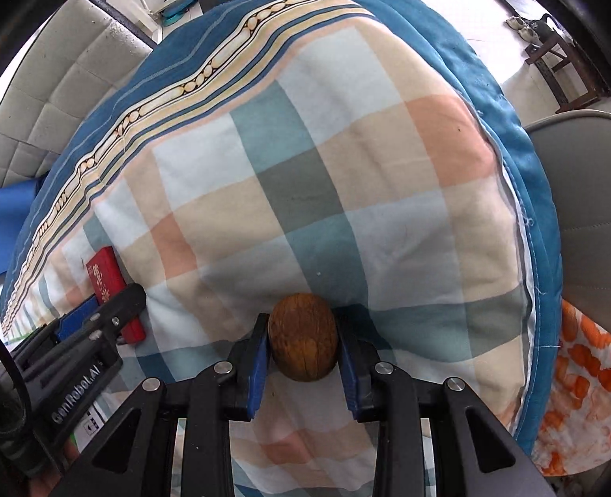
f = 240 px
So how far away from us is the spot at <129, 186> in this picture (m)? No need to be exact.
0.11 m

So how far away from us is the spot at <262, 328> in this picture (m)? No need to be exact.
0.10 m

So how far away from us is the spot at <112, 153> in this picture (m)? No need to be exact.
0.11 m

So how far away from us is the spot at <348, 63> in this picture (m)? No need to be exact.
0.07 m

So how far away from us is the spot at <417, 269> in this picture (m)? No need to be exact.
0.09 m

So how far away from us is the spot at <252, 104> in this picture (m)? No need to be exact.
0.10 m

